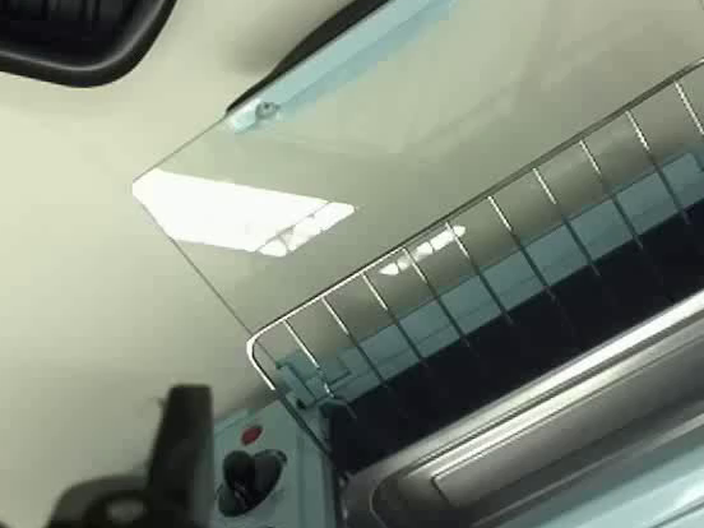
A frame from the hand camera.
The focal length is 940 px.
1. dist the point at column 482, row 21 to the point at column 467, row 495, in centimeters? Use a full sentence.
The direct distance between the point at column 482, row 21 and the point at column 467, row 495 works out to 21.8 cm.
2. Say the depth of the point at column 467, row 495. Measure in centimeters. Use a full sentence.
The camera sees the point at column 467, row 495 at a depth of 42.9 cm.
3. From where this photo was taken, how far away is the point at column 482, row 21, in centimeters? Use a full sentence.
The distance from the camera to the point at column 482, row 21 is 44.1 cm.
